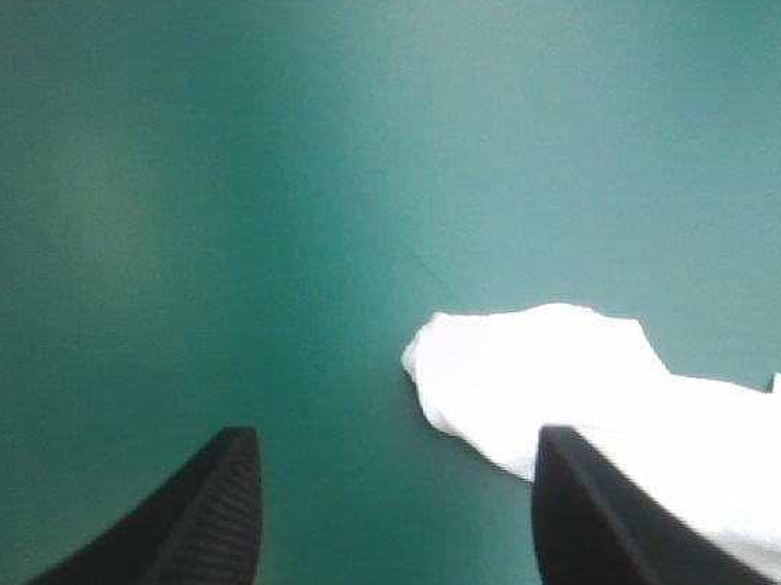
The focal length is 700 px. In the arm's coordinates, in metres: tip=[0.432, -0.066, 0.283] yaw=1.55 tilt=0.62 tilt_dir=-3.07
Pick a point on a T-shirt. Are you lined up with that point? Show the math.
T-shirt: pixel (626, 413)
Spot straight below the gripper: (432, 472)
Gap right in the image ≈ 0.088 m
Gap up in the image ≈ 0.023 m
Image right, in the arm's axes = (cos(yaw), sin(yaw)) = (cos(1.55), sin(1.55)) = (0.021, 1.000)
Image up, in the arm's axes = (-sin(yaw), cos(yaw)) = (-1.000, 0.021)
Move = gap right * image right + gap up * image up = 0.088 * (0.021, 1.000) + 0.023 * (-1.000, 0.021) = (-0.021, 0.088) m
Goal = tip + move = (0.432, -0.066) + (-0.021, 0.088) = (0.411, 0.022) m
Distance to move = sqrt((-0.021)^2 + 0.088^2) = 0.090 m
Lined up (within 0.02 m)? 0.090 >= 0.02, so no
